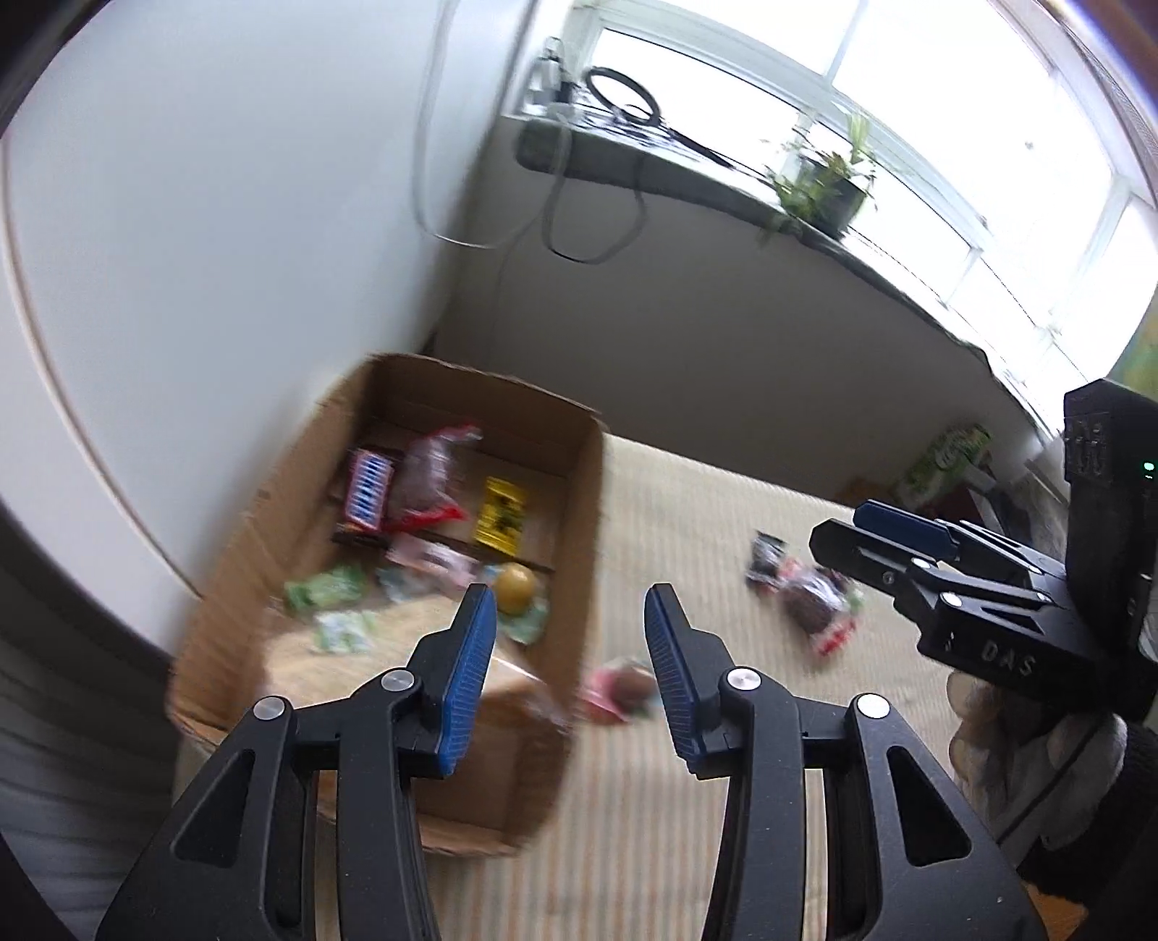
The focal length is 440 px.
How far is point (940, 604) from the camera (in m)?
0.096
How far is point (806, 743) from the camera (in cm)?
6.1
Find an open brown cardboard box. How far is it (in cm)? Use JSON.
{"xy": [585, 507], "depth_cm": 25.9}
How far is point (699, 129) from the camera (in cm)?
96.9
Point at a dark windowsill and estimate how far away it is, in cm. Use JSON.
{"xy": [723, 189], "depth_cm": 50.4}
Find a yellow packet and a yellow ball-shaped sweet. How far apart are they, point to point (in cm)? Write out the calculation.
Yellow packet: pixel (500, 512), depth: about 27.1 cm
Yellow ball-shaped sweet: pixel (514, 587), depth: about 24.0 cm
Gap across the image: about 4.1 cm
Depth gap = 27.1 - 24.0 = 3.1 cm
Total distance = sqrt(gap across the image^2 + depth gap^2) = sqrt(4.1^2 + 3.1^2) = 5.1 cm
